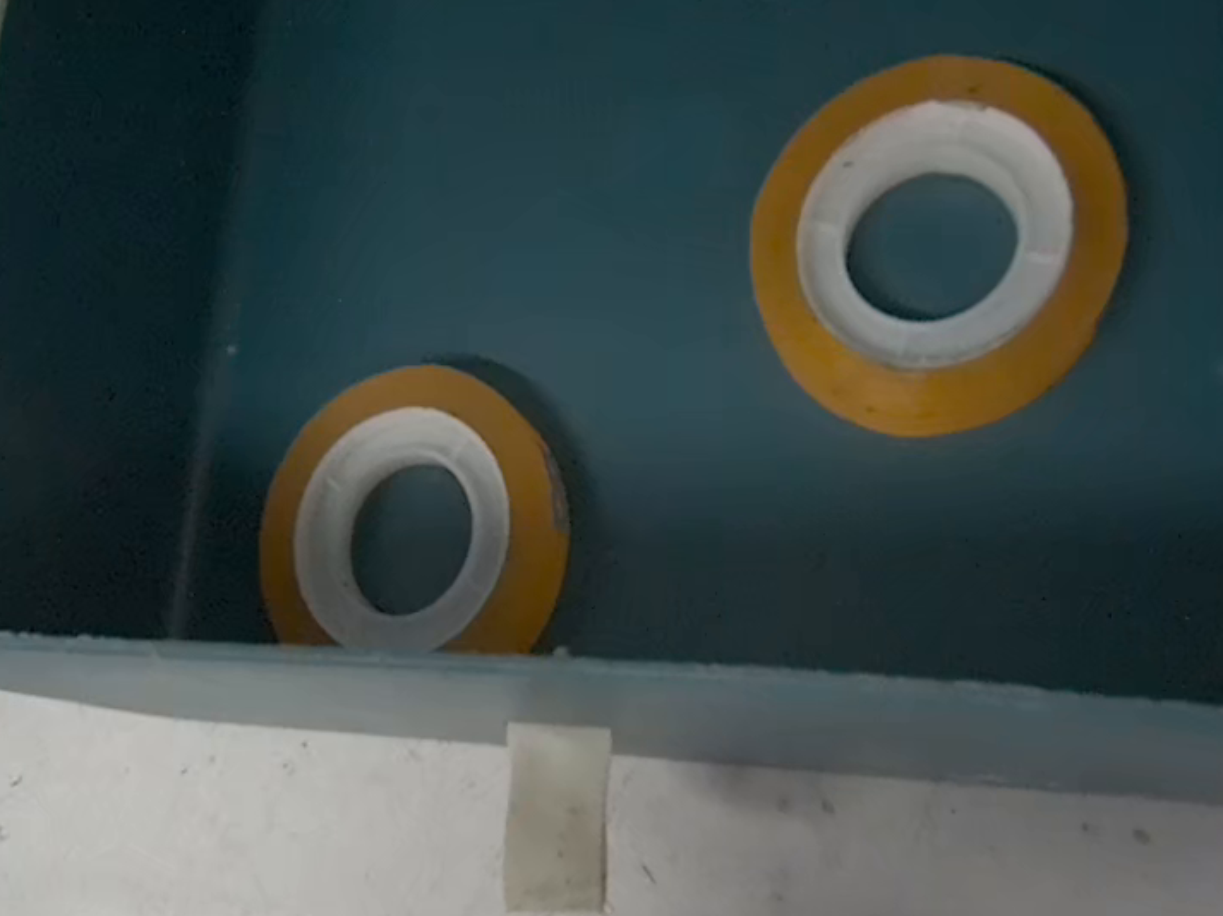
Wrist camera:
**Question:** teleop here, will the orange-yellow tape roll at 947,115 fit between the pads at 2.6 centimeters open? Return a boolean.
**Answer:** False

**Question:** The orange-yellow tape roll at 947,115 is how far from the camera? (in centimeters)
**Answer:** 17.7 centimeters, roughly.

